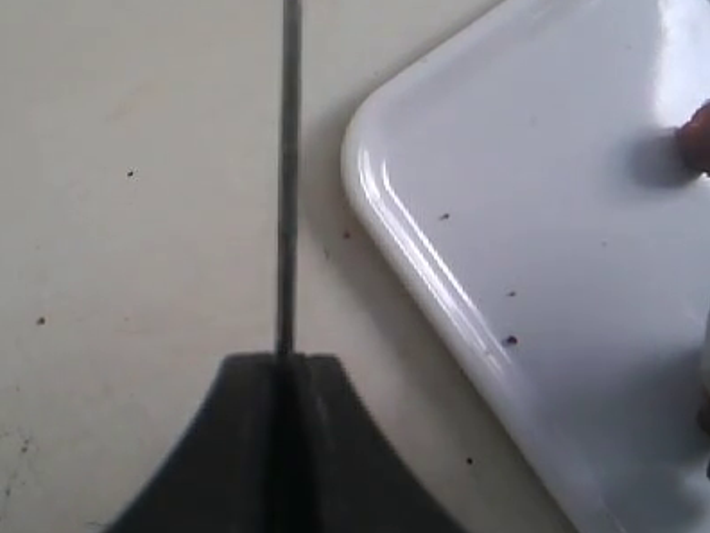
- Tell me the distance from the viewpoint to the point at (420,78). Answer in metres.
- approximately 0.301 metres
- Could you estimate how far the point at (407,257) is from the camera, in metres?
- approximately 0.289 metres
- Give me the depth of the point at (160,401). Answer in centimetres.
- approximately 26.5 centimetres
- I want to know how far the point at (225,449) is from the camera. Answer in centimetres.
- approximately 9.0 centimetres
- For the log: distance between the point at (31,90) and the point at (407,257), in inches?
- approximately 5.1 inches
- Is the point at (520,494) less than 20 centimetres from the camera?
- no
